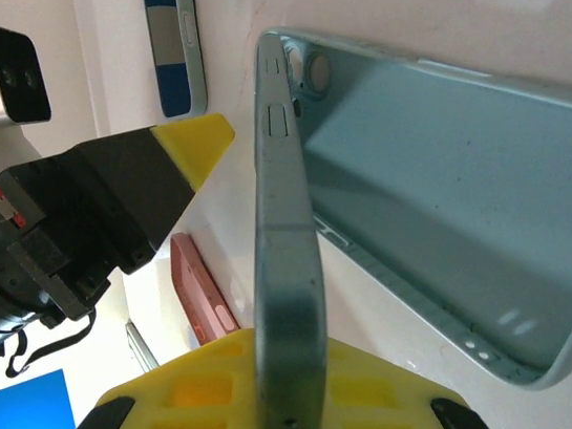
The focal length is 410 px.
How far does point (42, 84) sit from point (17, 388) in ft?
2.393

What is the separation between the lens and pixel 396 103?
134 millimetres

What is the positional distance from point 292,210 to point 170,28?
25.1cm

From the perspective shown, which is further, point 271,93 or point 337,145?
point 337,145

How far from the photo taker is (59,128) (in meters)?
0.714

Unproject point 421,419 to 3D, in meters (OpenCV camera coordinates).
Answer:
(0.019, 0.029, 0.060)

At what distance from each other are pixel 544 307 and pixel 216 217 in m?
0.217

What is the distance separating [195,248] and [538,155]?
0.924 ft

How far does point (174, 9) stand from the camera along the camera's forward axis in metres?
0.261

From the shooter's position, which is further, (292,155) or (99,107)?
(99,107)

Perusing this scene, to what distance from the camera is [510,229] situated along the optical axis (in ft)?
0.361

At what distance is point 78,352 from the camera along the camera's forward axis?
0.781 metres

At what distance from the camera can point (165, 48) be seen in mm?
284

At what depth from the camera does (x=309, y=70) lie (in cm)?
16.7

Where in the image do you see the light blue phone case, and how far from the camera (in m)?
[447,257], 0.129 m

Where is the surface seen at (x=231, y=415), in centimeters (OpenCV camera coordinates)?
(-0.8, 3.0, 6.1)

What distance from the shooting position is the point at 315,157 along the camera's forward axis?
0.177 meters

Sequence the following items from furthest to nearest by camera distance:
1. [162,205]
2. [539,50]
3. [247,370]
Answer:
[162,205]
[539,50]
[247,370]
